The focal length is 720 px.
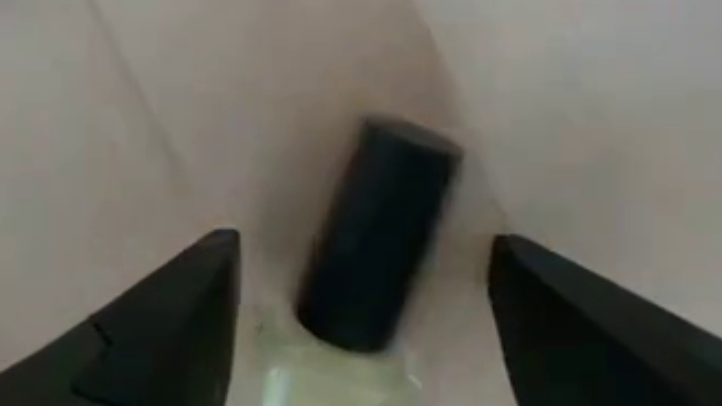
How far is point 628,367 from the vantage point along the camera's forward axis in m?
0.073

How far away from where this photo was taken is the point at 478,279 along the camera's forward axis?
0.115 m

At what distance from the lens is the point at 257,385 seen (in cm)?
11.2

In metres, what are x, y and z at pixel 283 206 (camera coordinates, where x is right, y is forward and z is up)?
(-0.012, 0.113, 0.000)

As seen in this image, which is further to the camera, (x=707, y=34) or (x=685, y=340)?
(x=707, y=34)

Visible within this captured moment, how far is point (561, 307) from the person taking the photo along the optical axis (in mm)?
85

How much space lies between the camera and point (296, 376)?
0.354ft

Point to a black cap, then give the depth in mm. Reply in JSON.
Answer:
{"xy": [343, 325], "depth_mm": 104}

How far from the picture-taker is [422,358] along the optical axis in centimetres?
11.9

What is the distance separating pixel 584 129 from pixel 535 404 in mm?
40

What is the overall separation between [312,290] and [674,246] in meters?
0.055

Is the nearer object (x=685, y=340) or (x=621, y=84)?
(x=685, y=340)

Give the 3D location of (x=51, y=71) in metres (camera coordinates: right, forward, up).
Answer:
(-0.049, 0.107, 0.021)

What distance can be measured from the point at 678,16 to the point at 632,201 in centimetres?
2.8

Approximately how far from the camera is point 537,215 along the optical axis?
0.112 m

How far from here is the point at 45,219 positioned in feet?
0.374

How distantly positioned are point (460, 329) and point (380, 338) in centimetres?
1.8
